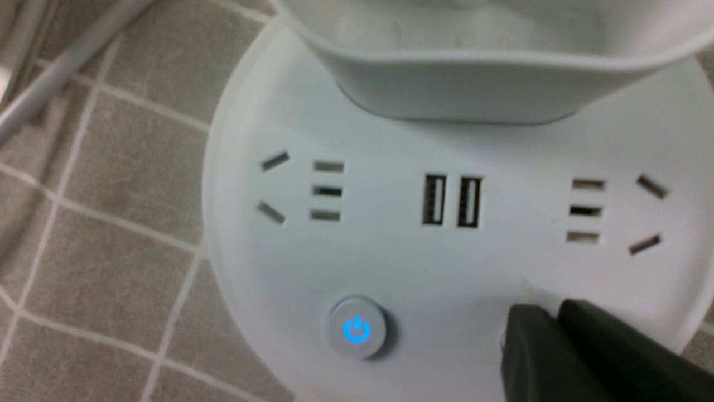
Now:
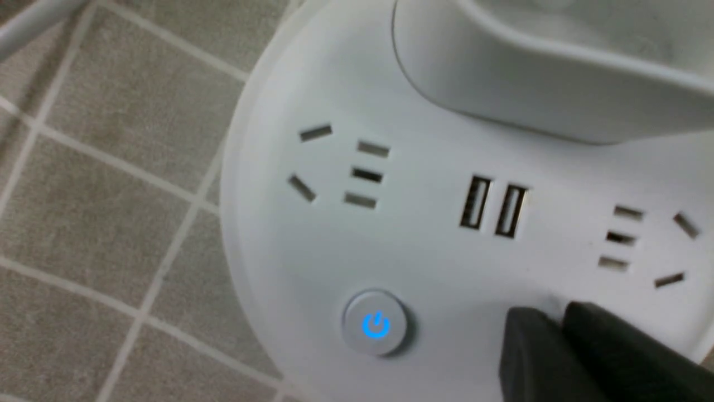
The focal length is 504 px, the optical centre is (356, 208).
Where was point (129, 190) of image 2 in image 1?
[139, 248]
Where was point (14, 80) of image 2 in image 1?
[34, 161]
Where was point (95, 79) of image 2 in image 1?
[102, 153]
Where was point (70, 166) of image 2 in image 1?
[87, 231]
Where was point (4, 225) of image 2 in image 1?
[36, 288]
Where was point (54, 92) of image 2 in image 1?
[69, 169]
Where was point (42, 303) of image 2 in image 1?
[73, 353]
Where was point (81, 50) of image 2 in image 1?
[88, 130]
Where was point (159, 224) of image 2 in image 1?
[168, 276]
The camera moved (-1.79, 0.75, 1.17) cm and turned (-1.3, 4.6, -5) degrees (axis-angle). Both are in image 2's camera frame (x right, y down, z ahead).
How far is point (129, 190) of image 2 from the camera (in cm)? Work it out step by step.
Match in image 1: (139, 248)
Lens distortion: small
Corrected for the turn = (139, 248) rotated by (1.3, -4.6, 5) degrees = (87, 216)
Shift in x = 87 - 129 = -42 px
Pixels from centre = 87 - 356 = -269 px
Depth = (focal length × move right - pixels from centre × move ahead) / shift = (504 × (-1.79) - (-269) × 1.17) / (-42) = (-902.16 - (-314.73)) / (-42) = -587.43 / (-42) = 14.0 cm
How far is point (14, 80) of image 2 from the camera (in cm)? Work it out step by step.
Match in image 1: (34, 161)
Lens distortion: small
Corrected for the turn = (34, 161) rotated by (1.3, -4.6, 5) degrees = (-21, 115)
Shift in x = -21 - 14 = -35 px
Pixels from centre = -21 - 356 = -377 px
Depth = (focal length × move right - pixels from centre × move ahead) / shift = (504 × (-1.79) - (-377) × 1.17) / (-35) = (-902.16 - (-441.09)) / (-35) = -461.07 / (-35) = 13.2 cm
